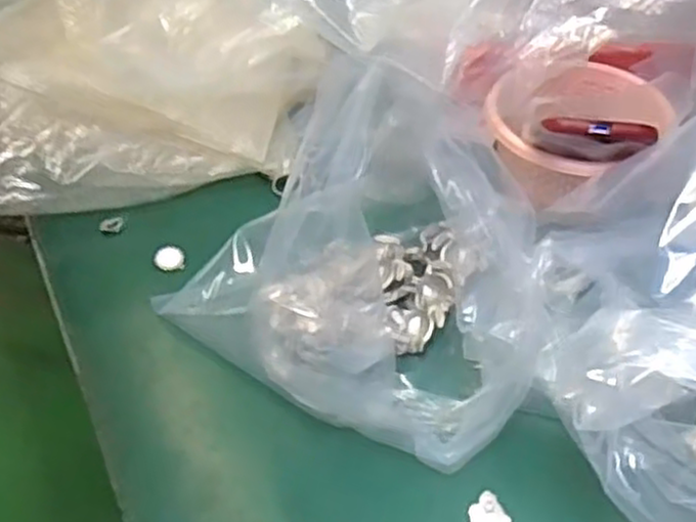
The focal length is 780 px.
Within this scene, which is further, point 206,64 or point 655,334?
point 206,64

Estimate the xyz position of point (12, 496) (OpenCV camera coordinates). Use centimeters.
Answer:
(-49.4, 35.0, 118.0)

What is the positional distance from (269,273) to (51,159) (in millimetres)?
200

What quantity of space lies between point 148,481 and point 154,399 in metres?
0.063

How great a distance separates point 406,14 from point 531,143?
0.142 metres

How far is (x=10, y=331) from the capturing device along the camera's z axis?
137.7 centimetres

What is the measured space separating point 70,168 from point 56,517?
2.361 ft

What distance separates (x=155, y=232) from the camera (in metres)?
0.638

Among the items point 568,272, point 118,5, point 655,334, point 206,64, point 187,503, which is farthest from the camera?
point 118,5

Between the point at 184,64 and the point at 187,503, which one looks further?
the point at 184,64

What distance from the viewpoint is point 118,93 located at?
25.73 inches

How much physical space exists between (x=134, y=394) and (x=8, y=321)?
0.964 meters

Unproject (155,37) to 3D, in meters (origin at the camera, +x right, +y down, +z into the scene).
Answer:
(-0.190, -0.222, 0.790)

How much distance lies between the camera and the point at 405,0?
0.615m

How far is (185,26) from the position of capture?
79.6cm

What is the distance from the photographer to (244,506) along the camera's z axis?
47.7cm

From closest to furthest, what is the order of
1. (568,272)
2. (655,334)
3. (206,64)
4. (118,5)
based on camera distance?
(655,334) < (568,272) < (206,64) < (118,5)

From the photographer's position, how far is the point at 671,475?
1.250ft

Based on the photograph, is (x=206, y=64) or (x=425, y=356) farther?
(x=206, y=64)

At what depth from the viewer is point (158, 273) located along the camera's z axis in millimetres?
610

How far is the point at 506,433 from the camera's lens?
1.641 feet

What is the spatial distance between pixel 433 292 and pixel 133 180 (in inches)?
10.19

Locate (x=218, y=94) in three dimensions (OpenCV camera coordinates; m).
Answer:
(-0.111, -0.143, 0.682)
